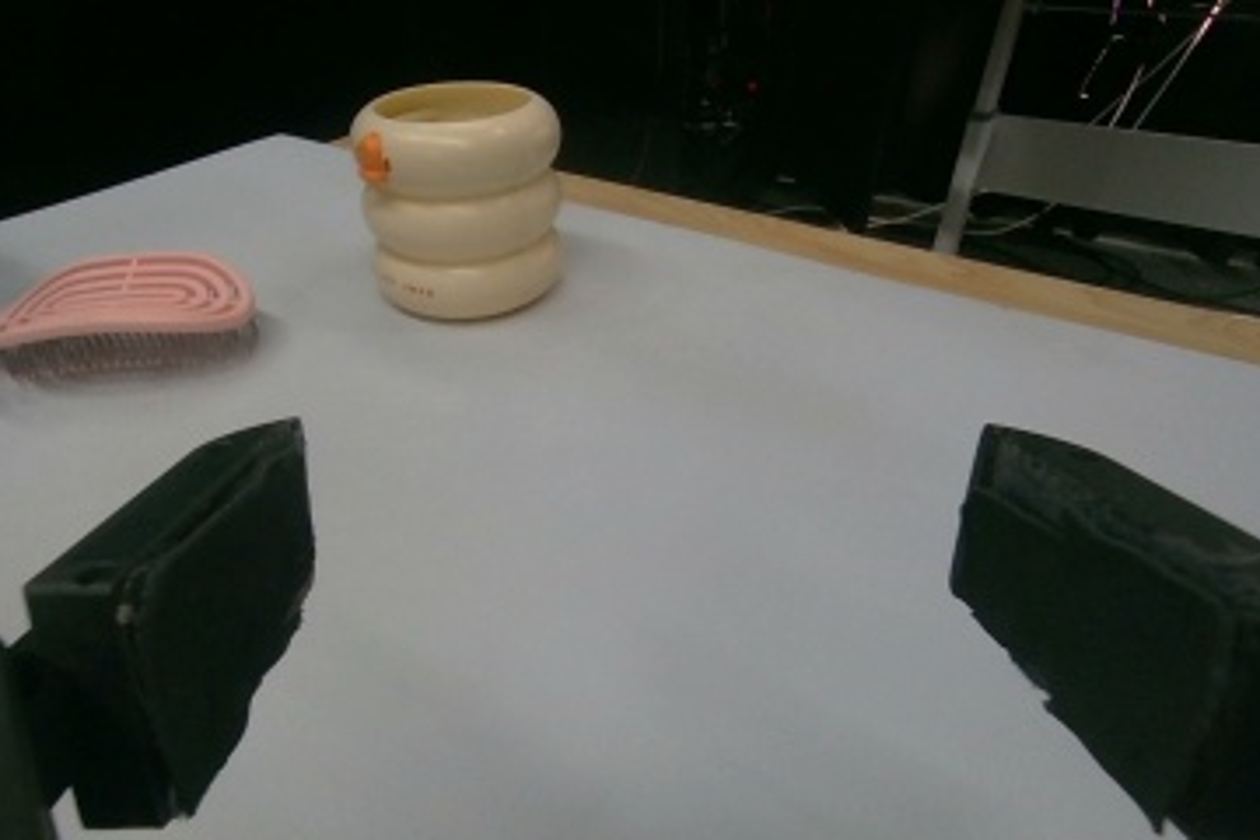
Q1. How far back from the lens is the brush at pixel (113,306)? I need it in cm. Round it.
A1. 35 centimeters or so.

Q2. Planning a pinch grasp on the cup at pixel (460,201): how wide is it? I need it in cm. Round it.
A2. I'd say 9 centimeters.

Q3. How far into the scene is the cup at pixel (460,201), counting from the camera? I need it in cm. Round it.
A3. About 35 centimeters from the camera.

